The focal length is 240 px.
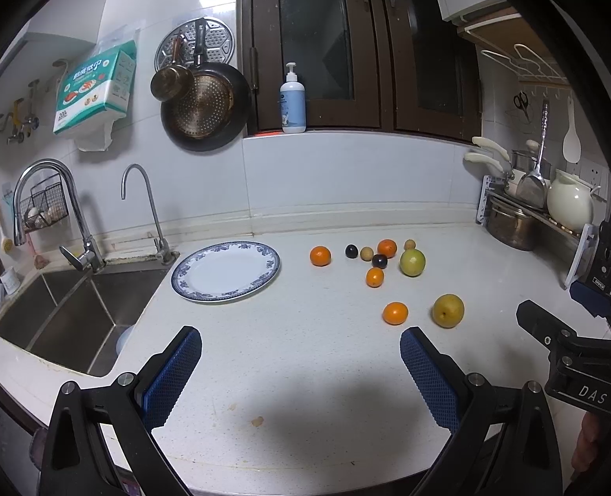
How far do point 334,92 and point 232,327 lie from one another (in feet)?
2.037

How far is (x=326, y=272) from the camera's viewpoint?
1.481 ft

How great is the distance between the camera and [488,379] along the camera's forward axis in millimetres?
206

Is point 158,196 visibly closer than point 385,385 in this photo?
No

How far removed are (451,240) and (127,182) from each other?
908 millimetres

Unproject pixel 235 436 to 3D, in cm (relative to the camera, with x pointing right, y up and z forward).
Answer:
(-7.1, -18.9, 18.1)

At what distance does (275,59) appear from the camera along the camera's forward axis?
0.494m

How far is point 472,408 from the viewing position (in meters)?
0.048

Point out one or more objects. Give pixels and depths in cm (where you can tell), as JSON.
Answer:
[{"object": "steel sink", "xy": [64, 311]}, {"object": "green fruit", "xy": [412, 262], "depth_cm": 40.7}, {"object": "soap bottle", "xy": [293, 101], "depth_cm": 50.4}, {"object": "yellow pear", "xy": [448, 310], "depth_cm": 28.3}, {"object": "blue-rimmed white plate", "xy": [226, 271], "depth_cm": 46.1}]

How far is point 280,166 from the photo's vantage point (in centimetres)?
57.1

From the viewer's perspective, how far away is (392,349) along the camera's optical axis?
0.919ft

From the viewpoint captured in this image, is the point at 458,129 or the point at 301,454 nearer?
the point at 301,454

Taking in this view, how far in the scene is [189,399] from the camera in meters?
0.215

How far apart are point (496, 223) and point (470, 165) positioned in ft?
0.649

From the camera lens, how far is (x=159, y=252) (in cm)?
50.6

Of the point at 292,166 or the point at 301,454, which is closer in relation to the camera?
the point at 301,454

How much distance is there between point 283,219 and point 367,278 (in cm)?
30.0

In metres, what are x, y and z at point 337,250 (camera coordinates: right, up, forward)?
(0.071, -0.005, 0.530)
